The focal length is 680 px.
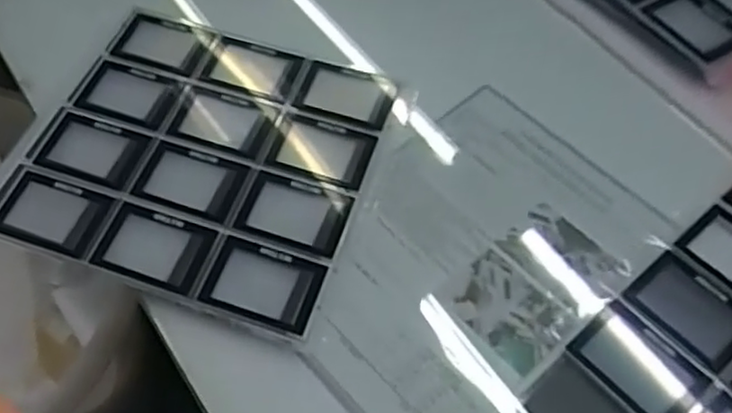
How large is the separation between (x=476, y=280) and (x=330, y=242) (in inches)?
4.62

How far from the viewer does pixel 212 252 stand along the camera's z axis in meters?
0.53

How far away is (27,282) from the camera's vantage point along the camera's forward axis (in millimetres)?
915

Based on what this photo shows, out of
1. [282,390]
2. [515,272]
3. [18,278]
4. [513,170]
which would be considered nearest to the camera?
[282,390]

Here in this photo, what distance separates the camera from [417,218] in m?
0.56

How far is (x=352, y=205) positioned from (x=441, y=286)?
0.317 feet

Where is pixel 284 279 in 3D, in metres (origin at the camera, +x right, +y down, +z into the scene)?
(-0.063, 0.056, 0.521)

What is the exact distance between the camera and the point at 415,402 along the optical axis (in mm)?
487

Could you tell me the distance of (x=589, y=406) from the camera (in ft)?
1.64

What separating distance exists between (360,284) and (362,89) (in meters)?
0.18

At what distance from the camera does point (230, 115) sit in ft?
1.97

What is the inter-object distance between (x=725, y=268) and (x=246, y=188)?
0.38 m

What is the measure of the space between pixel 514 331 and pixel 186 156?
0.30 m

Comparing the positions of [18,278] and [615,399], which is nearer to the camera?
[615,399]

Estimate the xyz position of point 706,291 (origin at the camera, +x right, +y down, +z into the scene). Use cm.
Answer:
(25.9, 6.6, 54.6)

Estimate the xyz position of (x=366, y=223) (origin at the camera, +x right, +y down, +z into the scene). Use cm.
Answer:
(0.0, 1.4, 55.5)

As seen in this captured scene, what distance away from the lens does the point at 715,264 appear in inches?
21.95

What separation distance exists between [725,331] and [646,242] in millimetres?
84

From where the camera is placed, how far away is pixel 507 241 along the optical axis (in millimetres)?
565

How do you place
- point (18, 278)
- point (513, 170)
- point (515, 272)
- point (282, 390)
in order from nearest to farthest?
1. point (282, 390)
2. point (515, 272)
3. point (513, 170)
4. point (18, 278)

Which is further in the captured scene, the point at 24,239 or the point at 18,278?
the point at 18,278

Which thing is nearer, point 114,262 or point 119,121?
point 114,262

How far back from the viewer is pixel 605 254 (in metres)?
0.56
